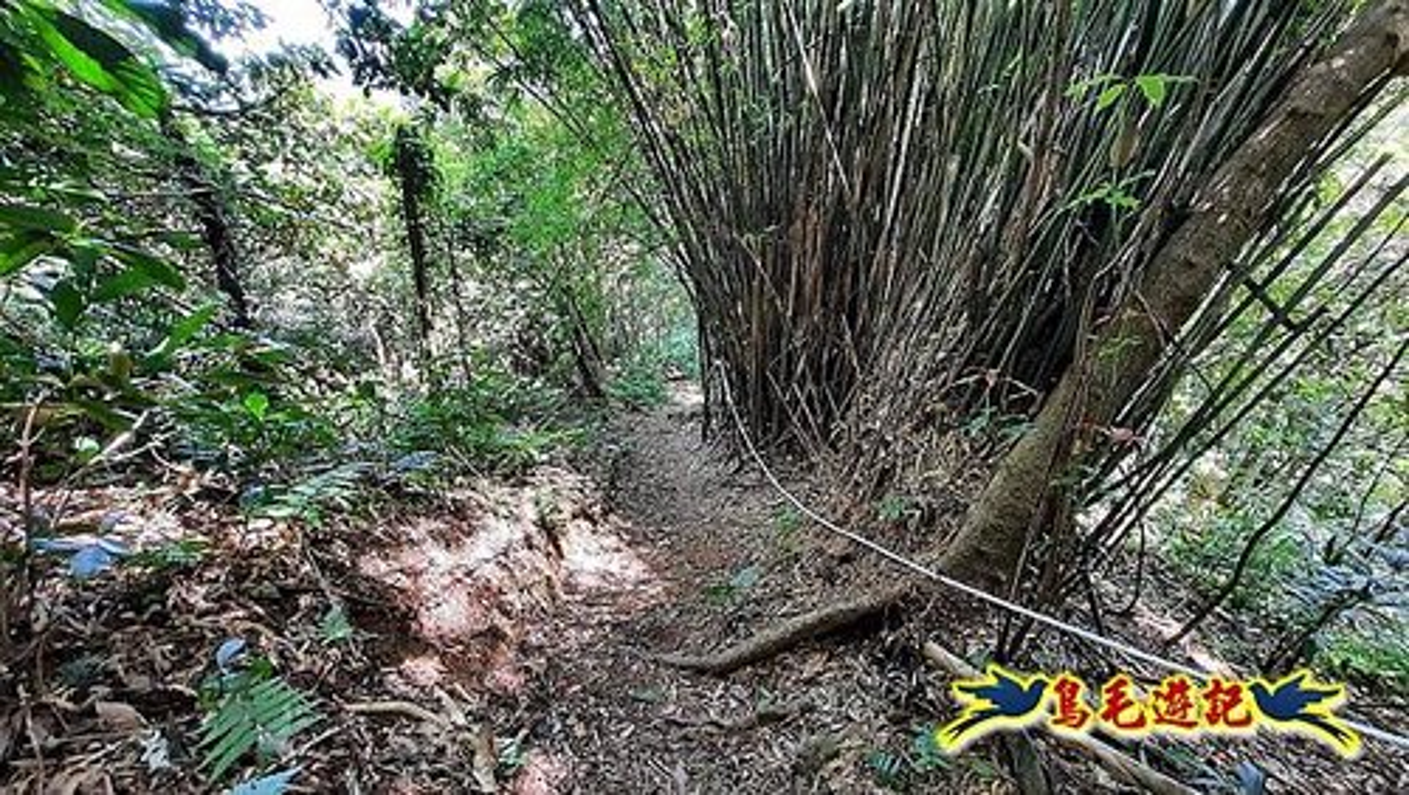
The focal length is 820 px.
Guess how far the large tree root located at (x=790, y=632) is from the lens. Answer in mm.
around 3481 millimeters
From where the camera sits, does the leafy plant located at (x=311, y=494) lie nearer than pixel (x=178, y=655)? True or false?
false
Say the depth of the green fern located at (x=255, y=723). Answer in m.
around 2.371 meters
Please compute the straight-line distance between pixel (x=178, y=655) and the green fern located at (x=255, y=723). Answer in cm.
around 42.8 centimeters
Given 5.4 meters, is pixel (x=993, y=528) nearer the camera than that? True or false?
true
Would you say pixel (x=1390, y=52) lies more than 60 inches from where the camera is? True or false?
true
